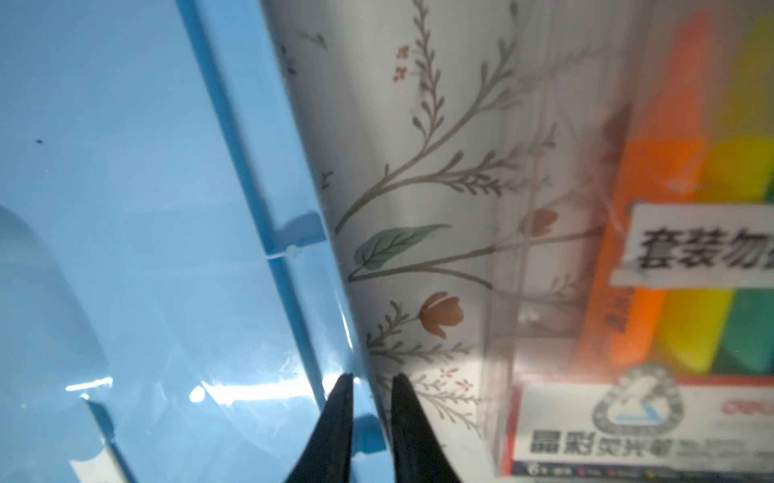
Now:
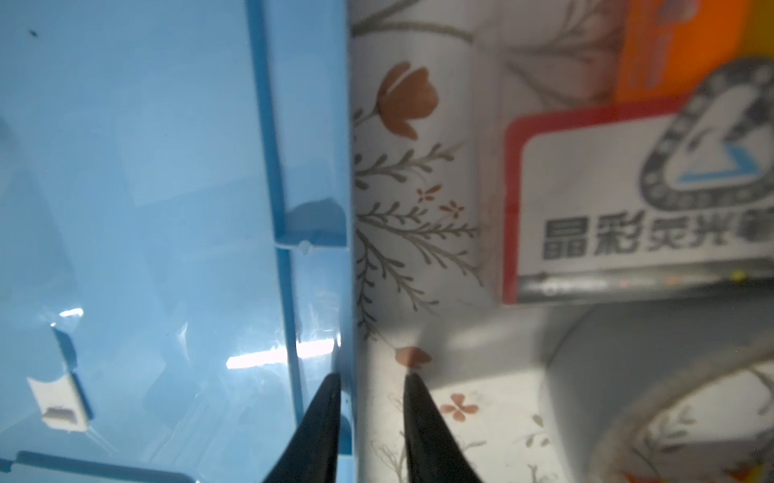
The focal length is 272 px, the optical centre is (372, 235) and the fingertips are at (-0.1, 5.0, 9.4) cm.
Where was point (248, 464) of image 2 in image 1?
out of view
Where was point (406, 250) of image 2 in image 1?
[426, 408]
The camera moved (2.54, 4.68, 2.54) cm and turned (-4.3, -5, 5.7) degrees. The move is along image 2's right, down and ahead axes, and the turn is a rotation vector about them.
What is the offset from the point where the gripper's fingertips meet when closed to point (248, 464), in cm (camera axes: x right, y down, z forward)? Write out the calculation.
Match in image 1: out of view, so can't triangulate
Estimated depth ≈ 11.7 cm
Right of the camera ≈ -5.3 cm
Down from the camera ≈ 9.3 cm
From the fingertips = (right, down, depth) - fingertips = (-5.3, 9.3, 11.7) - (-0.1, 5.0, 9.4) = (-5.2, 4.3, 2.3) cm
Is that point where the fingertips would close? no
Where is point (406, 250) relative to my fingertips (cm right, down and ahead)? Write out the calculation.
Match in image 1: (426, 408)
Lens distortion: small, but non-square pixels can throw off triangulation
Estimated depth ≈ 8.0 cm
Right of the camera = (x - centre x) * depth / focal length = (406 - 372) * 8.0 / 272 = 1.0 cm
Down from the camera = (y - centre y) * depth / focal length = (250 - 235) * 8.0 / 272 = 0.4 cm
From the fingertips = (right, down, depth) - fingertips = (1.0, 0.4, 8.0) - (-0.1, 5.0, 9.4) = (1.1, -4.6, -1.4) cm
Is that point where the fingertips would close? no
